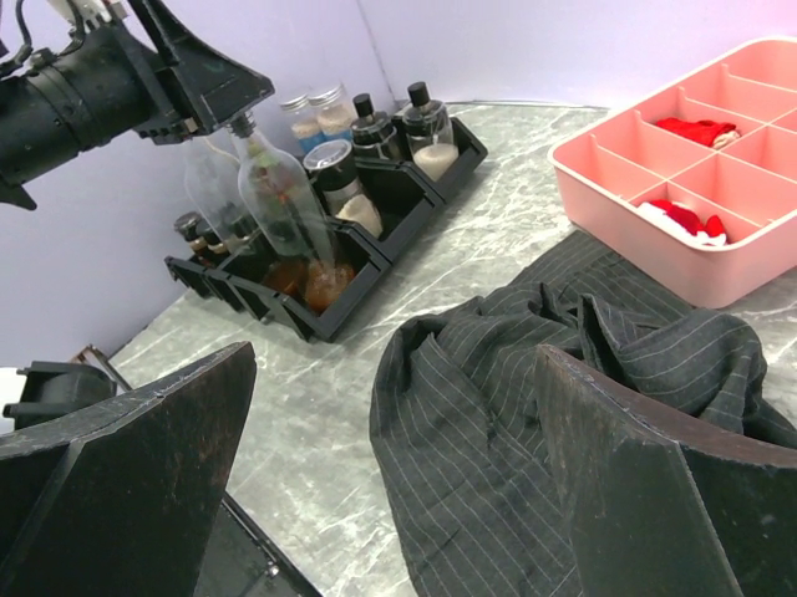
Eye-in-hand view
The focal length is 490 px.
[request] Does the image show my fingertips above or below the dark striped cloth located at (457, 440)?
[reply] In the image, the fingertips are above the dark striped cloth located at (457, 440).
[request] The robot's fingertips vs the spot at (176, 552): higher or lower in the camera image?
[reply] The robot's fingertips are higher in the camera image.
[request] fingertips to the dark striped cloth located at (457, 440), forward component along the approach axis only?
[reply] Still 3 in.
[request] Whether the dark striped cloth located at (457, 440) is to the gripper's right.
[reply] Yes.
